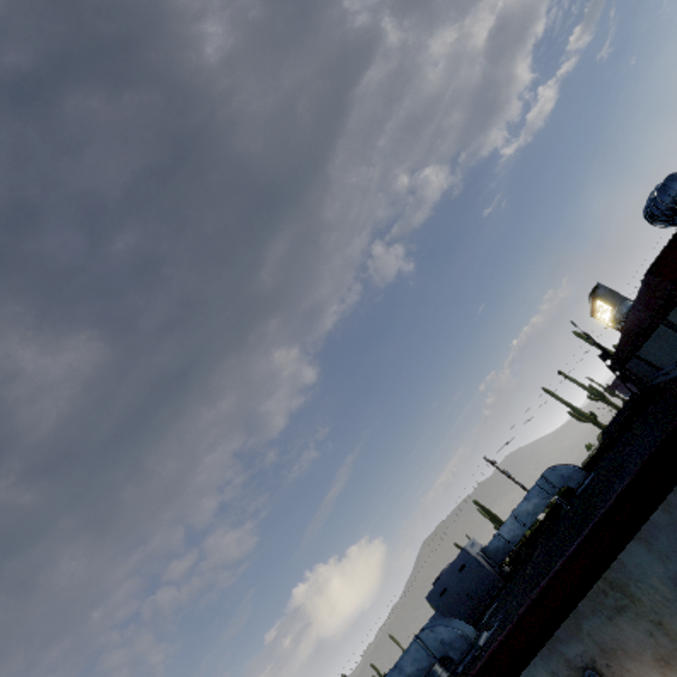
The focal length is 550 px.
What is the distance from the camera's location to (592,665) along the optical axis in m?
5.42

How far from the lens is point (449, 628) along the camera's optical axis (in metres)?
8.86

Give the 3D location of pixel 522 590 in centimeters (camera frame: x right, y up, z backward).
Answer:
(258, -362, -892)

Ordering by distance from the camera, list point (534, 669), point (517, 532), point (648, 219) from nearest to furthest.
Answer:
point (534, 669) < point (648, 219) < point (517, 532)

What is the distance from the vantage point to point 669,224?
6174mm

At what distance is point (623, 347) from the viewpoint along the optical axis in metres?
8.73

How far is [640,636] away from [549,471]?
6.97m

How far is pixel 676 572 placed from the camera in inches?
207

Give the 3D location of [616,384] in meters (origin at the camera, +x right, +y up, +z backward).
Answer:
(8.62, -1.27, -19.19)

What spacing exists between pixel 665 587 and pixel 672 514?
60cm

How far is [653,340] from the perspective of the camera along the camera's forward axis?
7.14m

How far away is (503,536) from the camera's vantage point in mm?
12303

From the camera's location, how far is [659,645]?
17.3 feet

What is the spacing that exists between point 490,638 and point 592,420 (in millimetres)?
71957

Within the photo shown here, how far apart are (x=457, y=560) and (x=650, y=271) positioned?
9710mm

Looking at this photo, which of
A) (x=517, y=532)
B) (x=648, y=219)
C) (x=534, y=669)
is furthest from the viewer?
(x=517, y=532)

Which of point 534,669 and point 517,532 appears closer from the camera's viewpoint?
point 534,669

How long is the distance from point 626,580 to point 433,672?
233 inches

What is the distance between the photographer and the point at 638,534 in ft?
17.6

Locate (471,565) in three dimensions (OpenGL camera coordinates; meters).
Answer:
(2.55, -4.52, -12.19)

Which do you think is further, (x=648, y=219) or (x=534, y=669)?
(x=648, y=219)

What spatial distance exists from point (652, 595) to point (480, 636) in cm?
430
